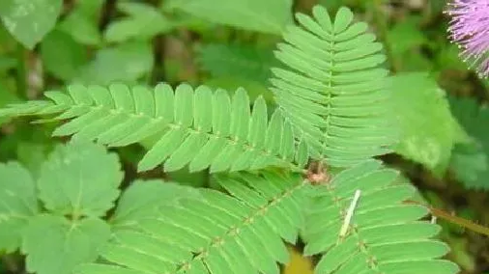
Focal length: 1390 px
[INFO] the compound leaf at (173, 124) range from camera: 8.8 inches.
